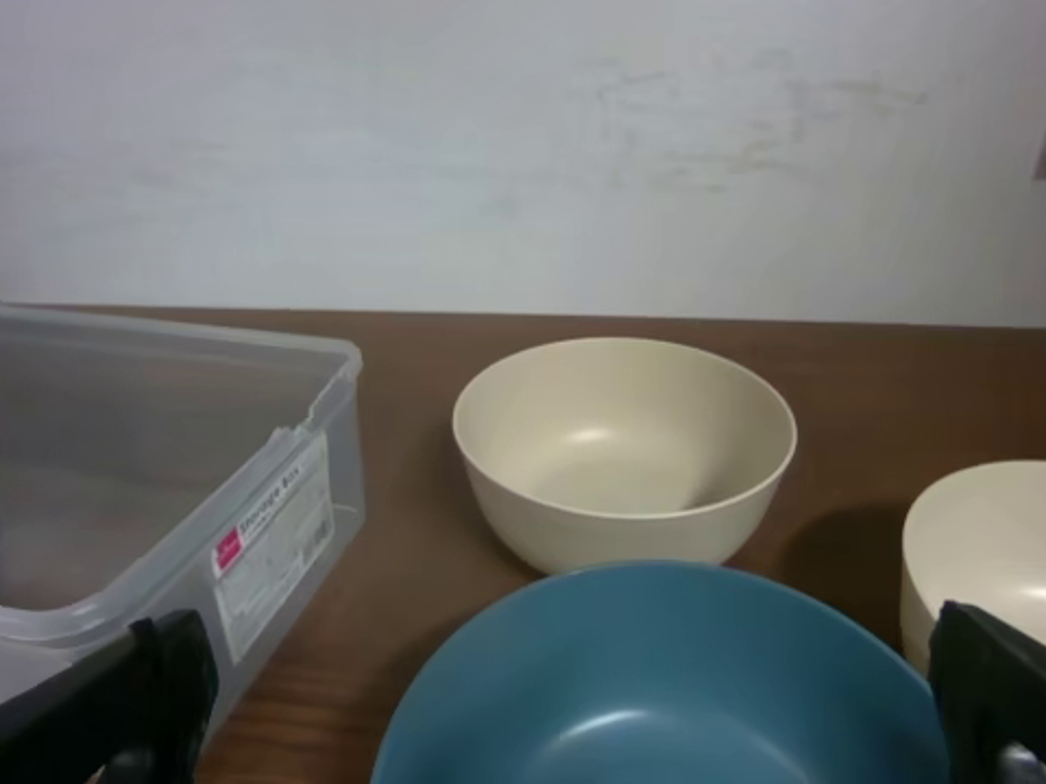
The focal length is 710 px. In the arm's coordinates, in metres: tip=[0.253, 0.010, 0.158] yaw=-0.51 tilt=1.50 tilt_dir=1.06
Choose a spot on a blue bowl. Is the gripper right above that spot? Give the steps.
Blue bowl: pixel (659, 676)
Where the gripper would land: below the picture
Error right in the picture ≈ 0.038 m
Error up in the picture ≈ 0.113 m
Picture right, in the arm's axes = (cos(yaw), sin(yaw)) = (cos(-0.51), sin(-0.51)) = (0.873, -0.488)
Picture up, in the arm's axes = (-sin(yaw), cos(yaw)) = (0.488, 0.873)
Move = error right × picture right + error up × picture up = 0.038 × (0.873, -0.488) + 0.113 × (0.488, 0.873) = (0.088, 0.080) m
Goal = tip + move = (0.253, 0.010) + (0.088, 0.080) = (0.341, 0.090) m
Distance to move = √(0.088² + 0.080²) = 0.119 m
Lined up (within 0.02 m)? 0.119 ≥ 0.02, so no
